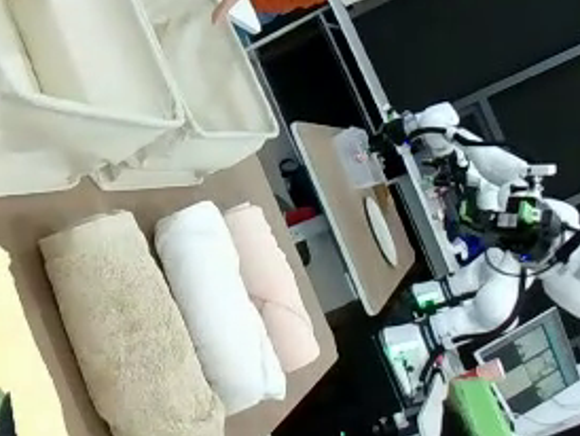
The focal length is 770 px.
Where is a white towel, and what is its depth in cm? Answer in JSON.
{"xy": [195, 250], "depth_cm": 77.6}
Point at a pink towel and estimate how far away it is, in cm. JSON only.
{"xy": [267, 274], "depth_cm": 93.2}
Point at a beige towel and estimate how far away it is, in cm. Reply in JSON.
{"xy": [153, 398], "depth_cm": 55.8}
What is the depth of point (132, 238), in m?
0.599
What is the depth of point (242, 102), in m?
0.971
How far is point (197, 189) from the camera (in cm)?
99.1
